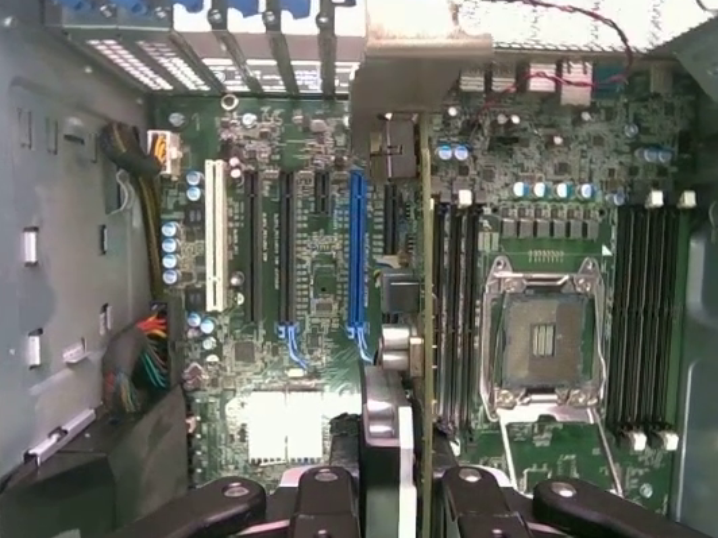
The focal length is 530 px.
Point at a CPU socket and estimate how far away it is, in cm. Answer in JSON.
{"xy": [543, 364], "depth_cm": 32.4}
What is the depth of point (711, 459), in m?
0.30
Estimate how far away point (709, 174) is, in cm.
30.7
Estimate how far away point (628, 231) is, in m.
0.32
